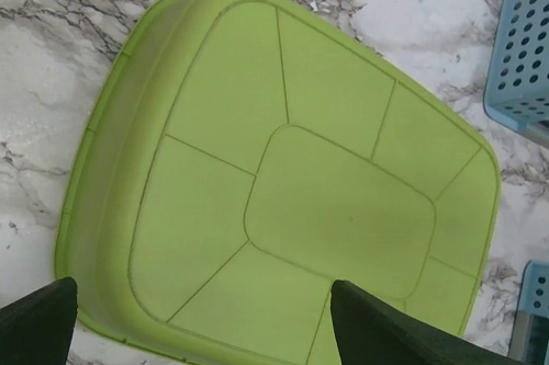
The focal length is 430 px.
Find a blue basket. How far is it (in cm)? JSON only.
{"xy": [527, 92], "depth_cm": 43.2}
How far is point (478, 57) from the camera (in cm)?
46.0
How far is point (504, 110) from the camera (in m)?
0.47
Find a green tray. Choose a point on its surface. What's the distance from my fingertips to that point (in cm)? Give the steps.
Where the fingertips would meet: at (202, 288), depth: about 14.9 cm
Green tray: at (260, 163), depth: about 26.9 cm
Ahead = object depth - fingertip depth = 26.9 - 14.9 = 12.0 cm
Right of the fingertips: about 3.1 cm
Down from the fingertips: about -6.3 cm
Total distance = sqrt(ahead^2 + right^2 + down^2) = sqrt(12.0^2 + 3.1^2 + (-6.3)^2) = 13.9 cm
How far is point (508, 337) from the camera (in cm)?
51.5
